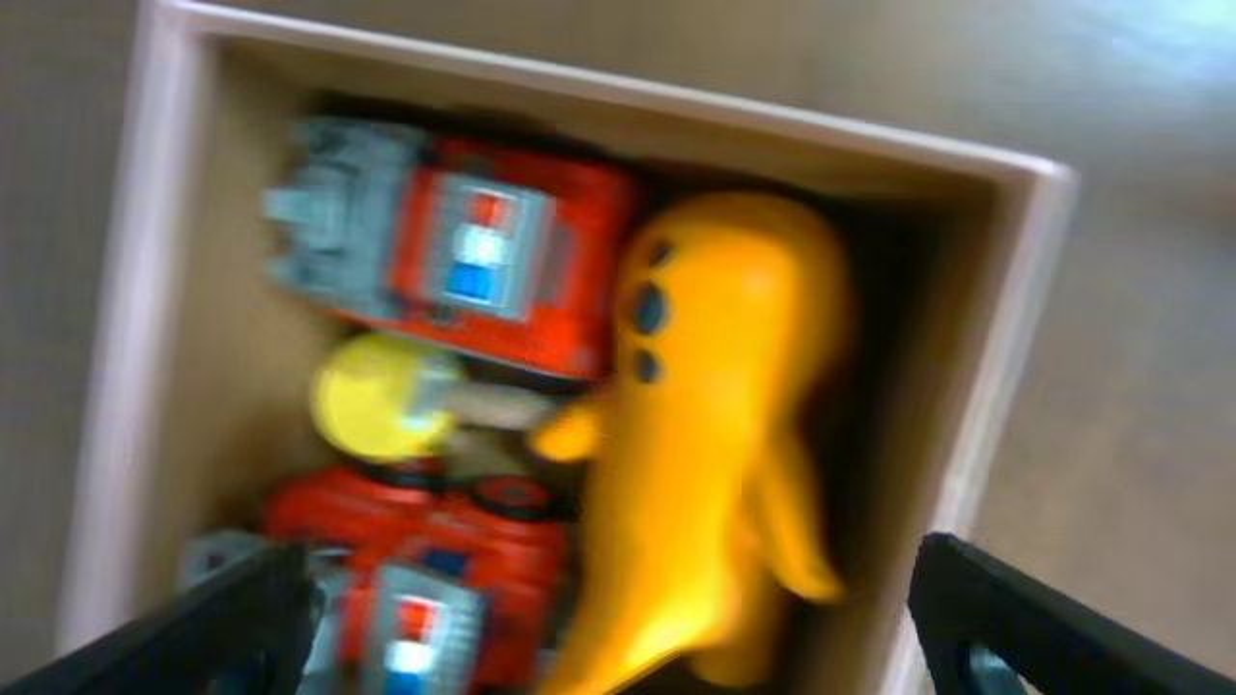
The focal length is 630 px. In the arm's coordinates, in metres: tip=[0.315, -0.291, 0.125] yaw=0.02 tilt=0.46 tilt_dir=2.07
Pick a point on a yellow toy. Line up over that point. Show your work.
Yellow toy: pixel (702, 508)
Where the gripper would land: (674, 468)
Gap right in the image ~ 0.007 m
Gap up in the image ~ -0.010 m
Image right, in the arm's axes = (cos(yaw), sin(yaw)) = (cos(0.02), sin(0.02)) = (1.000, 0.020)
Image up, in the arm's axes = (-sin(yaw), cos(yaw)) = (-0.020, 1.000)
Move = gap right * image right + gap up * image up = 0.007 * (1.000, 0.020) + (-0.010) * (-0.020, 1.000) = (0.007, -0.010) m
Goal = tip + move = (0.315, -0.291) + (0.007, -0.010) = (0.322, -0.301) m
Length of the move = sqrt(0.007**2 + (-0.010)**2) = 0.012 m
Lined up already (within 0.02 m)? 0.012 < 0.02, so yes
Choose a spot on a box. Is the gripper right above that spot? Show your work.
Box: pixel (958, 290)
Where the gripper would land: (674, 468)
Gap right in the image ~ 0.063 m
Gap up in the image ~ 0.046 m
Image right, in the arm's axes = (cos(yaw), sin(yaw)) = (cos(0.02), sin(0.02)) = (1.000, 0.020)
Image up, in the arm's axes = (-sin(yaw), cos(yaw)) = (-0.020, 1.000)
Move = gap right * image right + gap up * image up = 0.063 * (1.000, 0.020) + 0.046 * (-0.020, 1.000) = (0.062, 0.047) m
Goal = tip + move = (0.315, -0.291) + (0.062, 0.047) = (0.377, -0.244) m
Length of the move = sqrt(0.062**2 + 0.047**2) = 0.078 m
Lined up (within 0.02 m)? 0.078 >= 0.02, so no
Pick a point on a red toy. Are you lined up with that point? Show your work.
Red toy: pixel (516, 213)
Where the gripper would land: (674, 468)
Gap right in the image ~ -0.040 m
Gap up in the image ~ 0.064 m
Image right, in the arm's axes = (cos(yaw), sin(yaw)) = (cos(0.02), sin(0.02)) = (1.000, 0.020)
Image up, in the arm's axes = (-sin(yaw), cos(yaw)) = (-0.020, 1.000)
Move = gap right * image right + gap up * image up = -0.040 * (1.000, 0.020) + 0.064 * (-0.020, 1.000) = (-0.041, 0.063) m
Goal = tip + move = (0.315, -0.291) + (-0.041, 0.063) = (0.274, -0.228) m
Length of the move = sqrt((-0.041)**2 + 0.063**2) = 0.075 m
Lined up (within 0.02 m)? 0.075 >= 0.02, so no
